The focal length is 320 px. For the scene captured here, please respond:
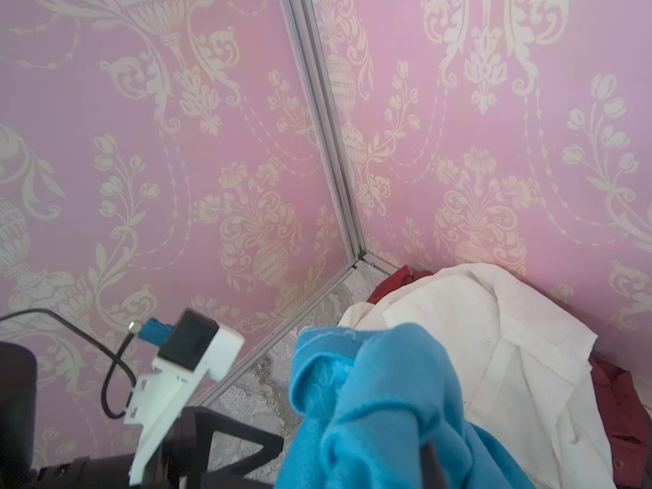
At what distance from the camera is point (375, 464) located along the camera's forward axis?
0.066 metres

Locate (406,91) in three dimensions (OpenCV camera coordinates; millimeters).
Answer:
(124, -220, 472)

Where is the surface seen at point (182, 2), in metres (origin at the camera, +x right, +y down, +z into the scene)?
(-0.189, -0.305, 0.456)

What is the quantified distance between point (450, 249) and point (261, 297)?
40.5 cm

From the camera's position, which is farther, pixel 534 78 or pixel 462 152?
pixel 462 152

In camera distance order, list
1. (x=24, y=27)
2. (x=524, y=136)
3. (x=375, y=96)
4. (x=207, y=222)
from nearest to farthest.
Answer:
1. (x=524, y=136)
2. (x=24, y=27)
3. (x=375, y=96)
4. (x=207, y=222)

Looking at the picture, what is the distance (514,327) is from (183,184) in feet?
1.709

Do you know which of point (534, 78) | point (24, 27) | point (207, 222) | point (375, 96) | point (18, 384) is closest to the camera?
point (18, 384)

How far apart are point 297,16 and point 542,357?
591mm

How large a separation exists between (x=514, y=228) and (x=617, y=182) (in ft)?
0.497

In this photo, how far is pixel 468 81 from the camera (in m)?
0.383

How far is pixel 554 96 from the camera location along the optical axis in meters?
0.313

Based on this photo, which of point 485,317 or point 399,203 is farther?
point 399,203

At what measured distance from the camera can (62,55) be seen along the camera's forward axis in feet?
1.356

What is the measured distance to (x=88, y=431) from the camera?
0.602 meters

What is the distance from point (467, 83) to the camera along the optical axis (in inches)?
15.18

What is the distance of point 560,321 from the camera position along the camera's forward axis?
14.99 inches

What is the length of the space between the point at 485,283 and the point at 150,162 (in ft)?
1.721

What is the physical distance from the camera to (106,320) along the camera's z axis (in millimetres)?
553

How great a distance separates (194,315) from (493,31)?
1.298 ft

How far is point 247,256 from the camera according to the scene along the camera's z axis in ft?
2.197

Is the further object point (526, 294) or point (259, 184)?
point (259, 184)

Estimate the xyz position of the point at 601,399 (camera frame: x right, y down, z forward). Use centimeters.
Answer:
(34.0, 18.0, 36.1)
